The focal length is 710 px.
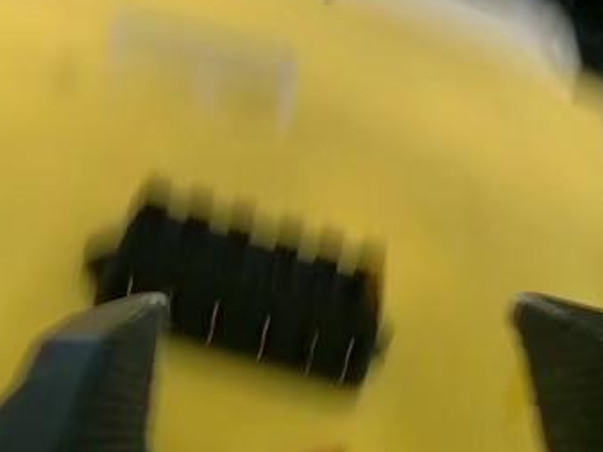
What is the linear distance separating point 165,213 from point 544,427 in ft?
0.568

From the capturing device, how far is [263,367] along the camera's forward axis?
239mm

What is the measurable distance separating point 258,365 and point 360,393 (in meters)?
0.037

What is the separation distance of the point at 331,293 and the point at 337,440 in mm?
48

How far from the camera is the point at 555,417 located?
0.286ft

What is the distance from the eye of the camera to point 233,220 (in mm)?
248

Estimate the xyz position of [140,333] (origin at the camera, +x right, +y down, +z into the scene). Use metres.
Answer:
(-0.019, 0.013, 0.082)

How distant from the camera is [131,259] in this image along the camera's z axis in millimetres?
226

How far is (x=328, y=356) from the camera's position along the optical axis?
22.8cm

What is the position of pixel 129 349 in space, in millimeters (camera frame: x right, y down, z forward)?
(-19, 14, 78)

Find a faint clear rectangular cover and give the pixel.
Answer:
(204, 65)

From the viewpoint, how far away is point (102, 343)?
71mm

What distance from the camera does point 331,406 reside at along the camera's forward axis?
0.778 ft

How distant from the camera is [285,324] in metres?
0.225
